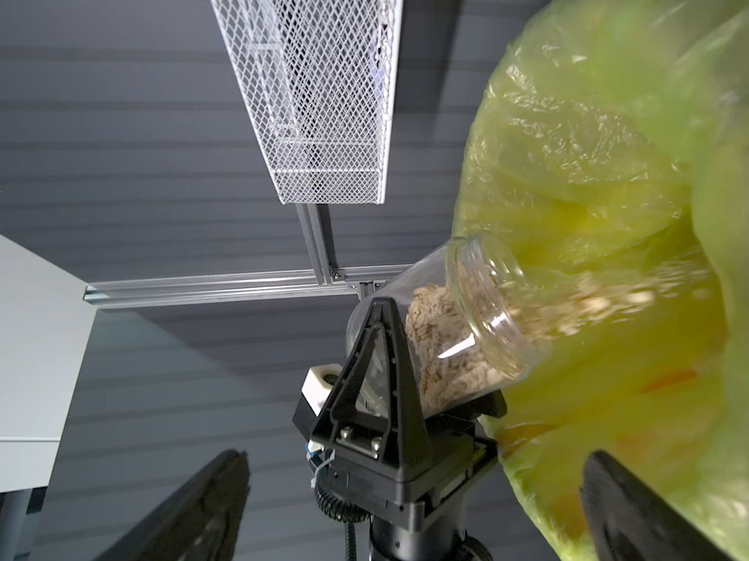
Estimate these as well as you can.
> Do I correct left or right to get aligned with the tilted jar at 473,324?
I'm going with right.
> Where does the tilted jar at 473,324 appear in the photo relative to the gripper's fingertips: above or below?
The tilted jar at 473,324 appears above the gripper's fingertips in the photo.
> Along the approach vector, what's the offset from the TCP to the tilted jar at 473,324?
0.077 m ahead.
